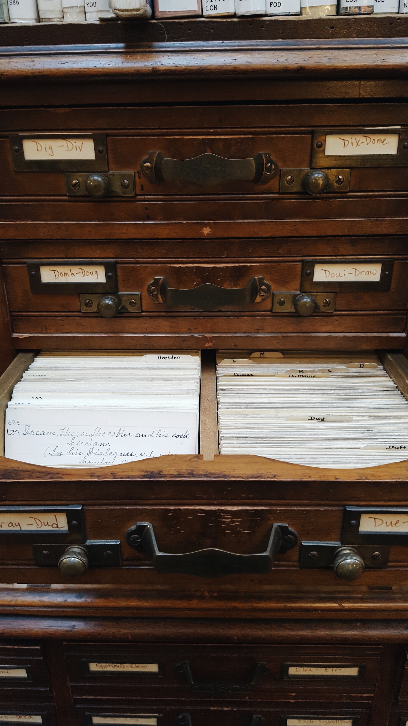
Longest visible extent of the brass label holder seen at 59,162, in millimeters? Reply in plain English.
Tip to tip, the brass label holder seen at 59,162 measures about 71 millimeters.
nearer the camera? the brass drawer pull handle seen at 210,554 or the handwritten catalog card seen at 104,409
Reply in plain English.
Depth-wise, of the brass drawer pull handle seen at 210,554 and the handwritten catalog card seen at 104,409, the nearer is the brass drawer pull handle.
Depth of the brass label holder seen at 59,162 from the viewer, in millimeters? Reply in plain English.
From the viewpoint of this photo, the brass label holder seen at 59,162 is 469 millimeters away.
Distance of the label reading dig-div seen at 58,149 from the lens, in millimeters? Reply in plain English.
Relative to the camera, the label reading dig-div seen at 58,149 sits at a depth of 466 millimeters.
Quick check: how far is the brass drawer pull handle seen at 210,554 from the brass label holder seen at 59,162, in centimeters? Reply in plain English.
The brass drawer pull handle seen at 210,554 and the brass label holder seen at 59,162 are 29.8 centimeters apart.
